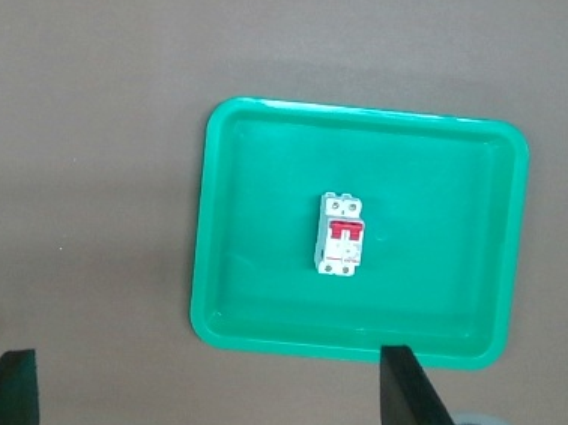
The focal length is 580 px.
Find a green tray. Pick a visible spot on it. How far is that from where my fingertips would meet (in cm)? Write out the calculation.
Where the fingertips would meet: at (208, 358), depth ~ 16.4 cm
Green tray: at (439, 182), depth ~ 62.1 cm
Ahead = object depth - fingertip depth = 62.1 - 16.4 = 45.7 cm
Right of the fingertips ~ 21.7 cm
Down from the fingertips ~ -2.1 cm
Distance = sqrt(ahead**2 + right**2 + down**2) = sqrt(45.7**2 + 21.7**2 + (-2.1)**2) = 50.6 cm
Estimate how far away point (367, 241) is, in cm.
62.6
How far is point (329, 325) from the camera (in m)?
0.632
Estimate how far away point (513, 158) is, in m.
0.593
